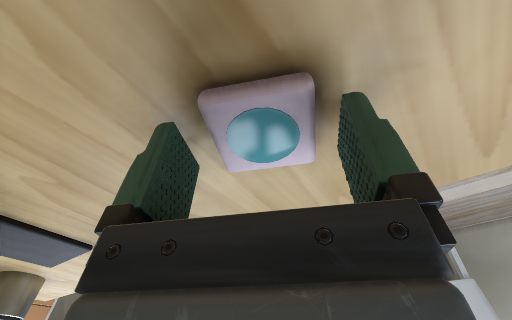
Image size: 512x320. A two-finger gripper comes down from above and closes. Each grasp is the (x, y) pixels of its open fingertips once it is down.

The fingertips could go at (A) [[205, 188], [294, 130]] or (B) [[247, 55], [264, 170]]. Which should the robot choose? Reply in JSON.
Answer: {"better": "B", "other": "finger_hits_object"}

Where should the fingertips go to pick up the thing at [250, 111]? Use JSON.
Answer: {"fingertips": [[197, 134], [333, 113]]}

